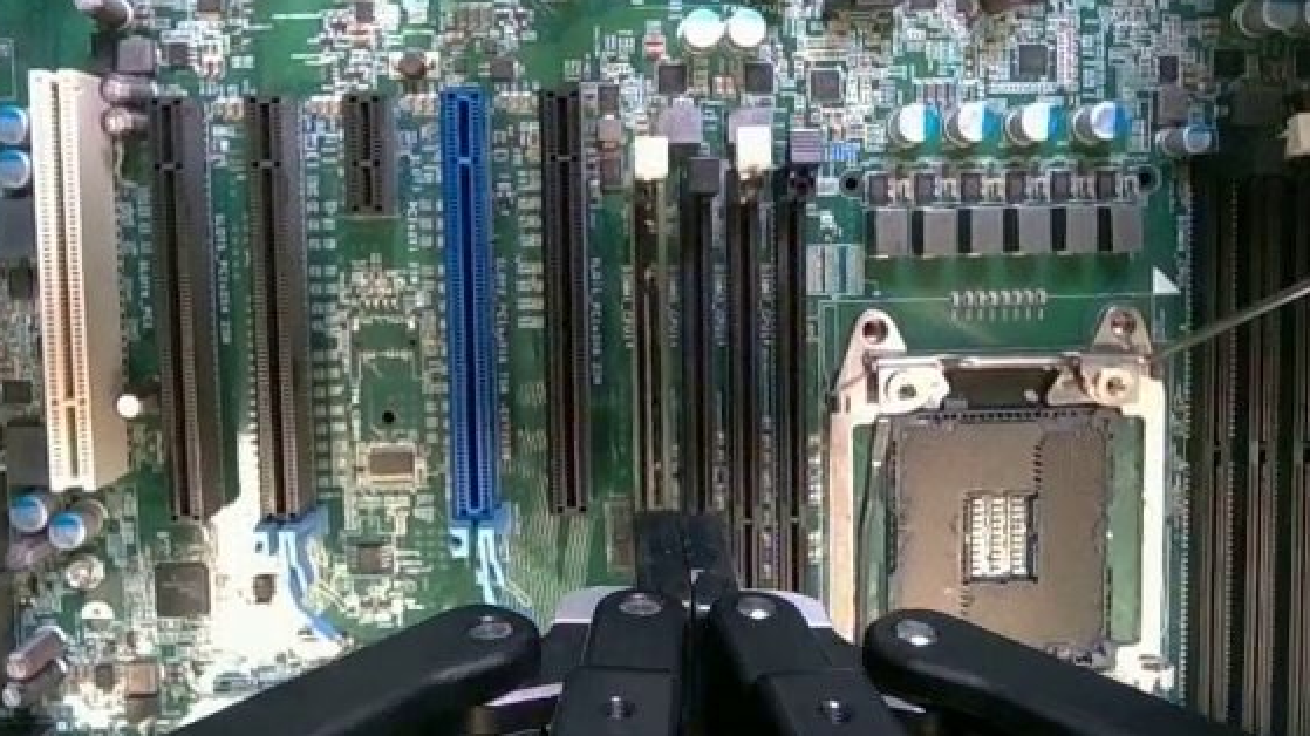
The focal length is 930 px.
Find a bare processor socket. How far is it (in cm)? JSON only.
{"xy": [1004, 530], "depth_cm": 20.7}
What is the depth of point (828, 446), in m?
0.21
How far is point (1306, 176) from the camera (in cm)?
19.9
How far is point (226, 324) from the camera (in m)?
0.20
